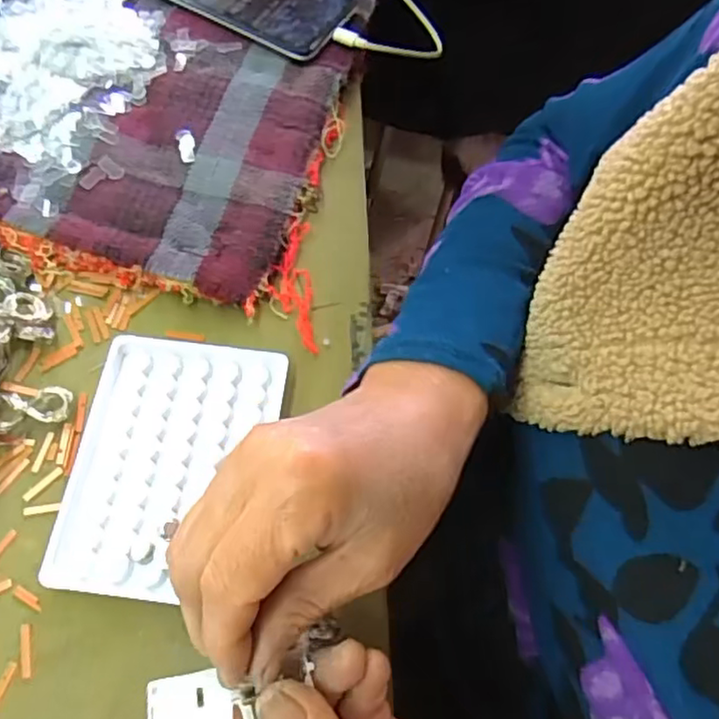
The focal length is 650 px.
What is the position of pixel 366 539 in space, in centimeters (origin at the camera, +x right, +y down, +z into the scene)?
(0.2, 5.9, 21.4)

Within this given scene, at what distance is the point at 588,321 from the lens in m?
0.26

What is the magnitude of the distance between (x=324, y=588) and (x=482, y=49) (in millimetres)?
674

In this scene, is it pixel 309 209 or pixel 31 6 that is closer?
pixel 309 209

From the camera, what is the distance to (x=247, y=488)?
0.20 m

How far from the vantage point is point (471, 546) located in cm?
37.8

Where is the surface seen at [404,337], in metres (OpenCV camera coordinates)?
(0.018, -0.009, 0.282)

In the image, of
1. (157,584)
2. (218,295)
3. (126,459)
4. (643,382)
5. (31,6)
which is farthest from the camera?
(31,6)

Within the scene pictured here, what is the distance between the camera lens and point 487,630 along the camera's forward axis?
0.36 meters

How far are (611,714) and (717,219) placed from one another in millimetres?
202

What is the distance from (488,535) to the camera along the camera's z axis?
14.94 inches

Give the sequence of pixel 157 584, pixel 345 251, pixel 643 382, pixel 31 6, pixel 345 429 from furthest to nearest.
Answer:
pixel 31 6 > pixel 345 251 > pixel 157 584 > pixel 643 382 > pixel 345 429

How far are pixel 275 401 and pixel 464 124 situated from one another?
59.5 cm

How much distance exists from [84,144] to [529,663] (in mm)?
391

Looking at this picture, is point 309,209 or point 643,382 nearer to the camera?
point 643,382

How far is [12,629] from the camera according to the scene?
272 millimetres

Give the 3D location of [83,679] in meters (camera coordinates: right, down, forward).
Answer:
(-0.118, 0.136, 0.266)

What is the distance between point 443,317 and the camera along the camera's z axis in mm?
286

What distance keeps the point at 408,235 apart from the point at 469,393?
1.13 meters

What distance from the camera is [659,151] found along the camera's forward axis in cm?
22.7

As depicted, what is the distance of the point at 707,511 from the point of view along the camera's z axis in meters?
0.24

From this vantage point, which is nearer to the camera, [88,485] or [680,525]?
[680,525]

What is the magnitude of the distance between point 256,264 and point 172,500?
0.451ft
